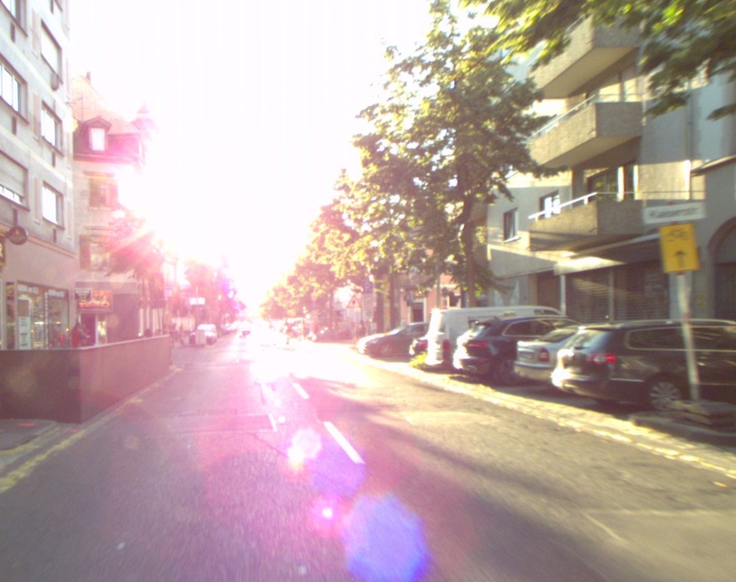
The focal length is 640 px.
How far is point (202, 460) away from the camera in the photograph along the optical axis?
24.2ft

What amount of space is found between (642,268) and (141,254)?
53.2 feet

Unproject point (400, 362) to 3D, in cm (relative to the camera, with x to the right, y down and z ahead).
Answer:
(102, 288, 2552)

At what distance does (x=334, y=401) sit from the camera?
43.2 feet

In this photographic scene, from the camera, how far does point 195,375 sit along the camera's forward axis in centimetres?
1999

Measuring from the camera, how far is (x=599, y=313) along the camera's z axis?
2368cm

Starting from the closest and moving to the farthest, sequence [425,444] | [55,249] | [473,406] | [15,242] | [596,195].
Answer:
[425,444] < [473,406] < [15,242] < [55,249] < [596,195]

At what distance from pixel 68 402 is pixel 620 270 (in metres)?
18.4

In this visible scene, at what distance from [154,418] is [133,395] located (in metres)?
3.34

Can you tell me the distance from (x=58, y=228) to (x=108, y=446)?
16397 mm

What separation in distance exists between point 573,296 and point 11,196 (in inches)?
795

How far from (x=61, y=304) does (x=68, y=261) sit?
5.70 feet

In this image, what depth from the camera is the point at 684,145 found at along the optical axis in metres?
19.9

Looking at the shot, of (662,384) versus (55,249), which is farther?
(55,249)

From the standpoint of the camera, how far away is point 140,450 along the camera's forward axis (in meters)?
8.07

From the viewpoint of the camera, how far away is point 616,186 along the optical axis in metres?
26.4

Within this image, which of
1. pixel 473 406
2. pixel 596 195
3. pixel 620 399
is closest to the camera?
pixel 620 399

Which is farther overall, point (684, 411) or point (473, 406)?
point (473, 406)

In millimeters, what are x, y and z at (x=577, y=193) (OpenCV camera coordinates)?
(7295, -3511, 25589)

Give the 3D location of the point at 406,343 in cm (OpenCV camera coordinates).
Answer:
(136, 234, 2863)

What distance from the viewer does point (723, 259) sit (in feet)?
61.4

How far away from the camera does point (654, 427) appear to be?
32.7ft

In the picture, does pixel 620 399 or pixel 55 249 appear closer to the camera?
pixel 620 399
